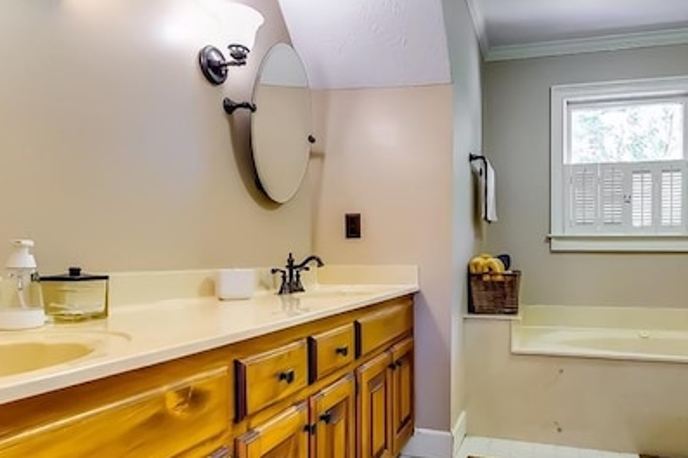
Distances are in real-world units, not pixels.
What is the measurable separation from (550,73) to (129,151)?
2.78 meters

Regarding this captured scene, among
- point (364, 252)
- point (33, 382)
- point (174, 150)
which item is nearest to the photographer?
point (33, 382)

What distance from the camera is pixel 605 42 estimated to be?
305 centimetres

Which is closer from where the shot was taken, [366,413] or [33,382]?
[33,382]

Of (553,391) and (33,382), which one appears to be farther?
(553,391)

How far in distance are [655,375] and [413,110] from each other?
5.59 ft

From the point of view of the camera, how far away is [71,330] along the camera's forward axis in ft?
3.62

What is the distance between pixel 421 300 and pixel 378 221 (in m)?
0.43

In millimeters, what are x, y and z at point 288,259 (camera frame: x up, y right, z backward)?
(-131, -212, -2074)

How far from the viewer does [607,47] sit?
120 inches

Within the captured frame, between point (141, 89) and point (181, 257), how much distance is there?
50 centimetres

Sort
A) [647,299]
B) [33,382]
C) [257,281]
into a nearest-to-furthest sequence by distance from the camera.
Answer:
[33,382] → [257,281] → [647,299]

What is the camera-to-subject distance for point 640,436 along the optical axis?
2.07 m

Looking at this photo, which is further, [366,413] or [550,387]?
[550,387]

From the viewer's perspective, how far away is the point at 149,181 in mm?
1530

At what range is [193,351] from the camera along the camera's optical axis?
87cm

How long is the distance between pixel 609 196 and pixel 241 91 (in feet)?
7.88

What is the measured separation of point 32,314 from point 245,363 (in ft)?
1.49

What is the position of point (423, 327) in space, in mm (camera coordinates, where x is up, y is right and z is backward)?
(-460, 381, -2218)

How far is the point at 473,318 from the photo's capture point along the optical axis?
96.6 inches

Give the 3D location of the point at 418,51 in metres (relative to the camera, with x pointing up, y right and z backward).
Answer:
(0.76, 0.34, -2.15)

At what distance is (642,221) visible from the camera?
292 cm

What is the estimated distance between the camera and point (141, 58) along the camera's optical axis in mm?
1521
